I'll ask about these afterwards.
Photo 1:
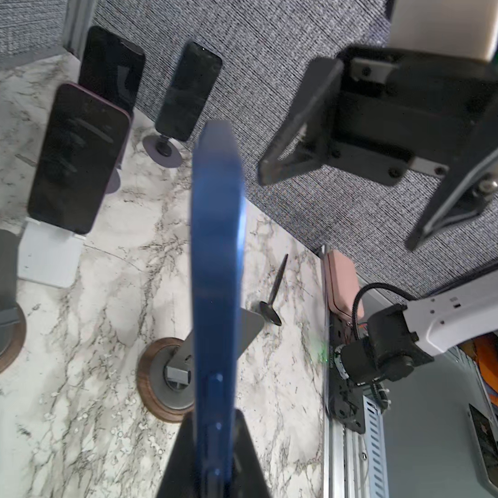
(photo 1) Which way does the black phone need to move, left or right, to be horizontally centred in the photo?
right
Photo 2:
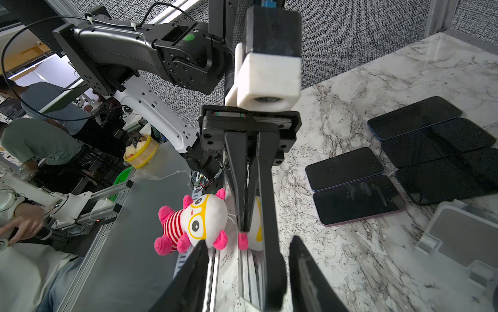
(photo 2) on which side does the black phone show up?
right
